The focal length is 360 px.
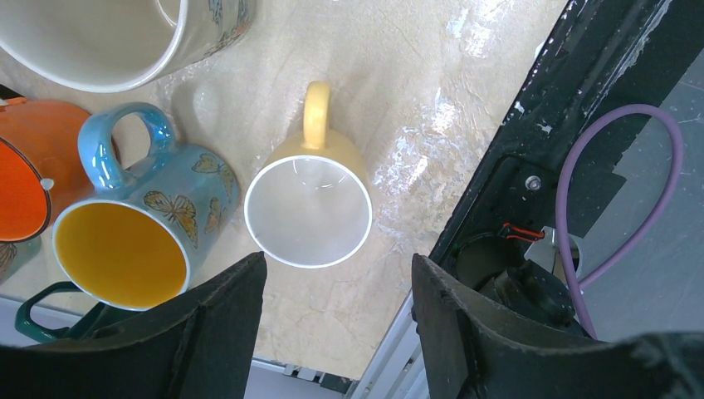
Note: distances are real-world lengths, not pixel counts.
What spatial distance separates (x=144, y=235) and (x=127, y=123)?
10.0cm

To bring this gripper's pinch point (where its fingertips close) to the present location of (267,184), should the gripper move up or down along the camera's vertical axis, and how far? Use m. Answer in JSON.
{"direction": "up", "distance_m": 0.037}

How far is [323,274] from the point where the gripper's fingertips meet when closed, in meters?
0.230

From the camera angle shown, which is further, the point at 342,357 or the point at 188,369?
the point at 342,357

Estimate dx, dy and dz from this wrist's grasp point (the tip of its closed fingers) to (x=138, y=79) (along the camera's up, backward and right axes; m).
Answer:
(0.077, -0.004, -0.087)

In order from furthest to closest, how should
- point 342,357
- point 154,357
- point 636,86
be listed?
point 342,357
point 636,86
point 154,357

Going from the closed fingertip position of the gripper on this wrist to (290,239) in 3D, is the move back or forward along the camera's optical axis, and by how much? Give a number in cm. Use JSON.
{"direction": "forward", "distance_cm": 10.4}

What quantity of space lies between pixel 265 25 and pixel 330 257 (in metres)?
0.179

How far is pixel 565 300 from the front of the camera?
0.239 m

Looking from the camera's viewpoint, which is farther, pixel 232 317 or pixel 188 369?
pixel 232 317

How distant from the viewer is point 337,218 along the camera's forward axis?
0.285 m

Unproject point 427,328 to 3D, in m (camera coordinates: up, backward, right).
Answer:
(-0.041, -0.116, 0.023)

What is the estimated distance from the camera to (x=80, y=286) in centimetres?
23.0

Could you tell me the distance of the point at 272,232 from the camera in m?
0.244

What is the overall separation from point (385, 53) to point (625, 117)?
0.205m

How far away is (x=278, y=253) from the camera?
239 mm

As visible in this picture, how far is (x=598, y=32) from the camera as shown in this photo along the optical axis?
0.266 meters

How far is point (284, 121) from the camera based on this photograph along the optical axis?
0.300 m

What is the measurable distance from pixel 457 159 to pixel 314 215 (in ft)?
0.444

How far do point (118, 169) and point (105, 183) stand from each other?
1.1 cm

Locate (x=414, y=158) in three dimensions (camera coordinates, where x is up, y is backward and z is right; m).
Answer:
(0.039, -0.315, 0.050)

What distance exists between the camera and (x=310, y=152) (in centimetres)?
20.8

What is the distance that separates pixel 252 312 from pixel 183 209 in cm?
13.3

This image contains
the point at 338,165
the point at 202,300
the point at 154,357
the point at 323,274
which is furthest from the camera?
the point at 323,274

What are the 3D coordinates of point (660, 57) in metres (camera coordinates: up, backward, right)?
(0.111, -0.270, 0.232)

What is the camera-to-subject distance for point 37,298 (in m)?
0.284

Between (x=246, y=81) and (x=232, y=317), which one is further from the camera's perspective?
(x=246, y=81)
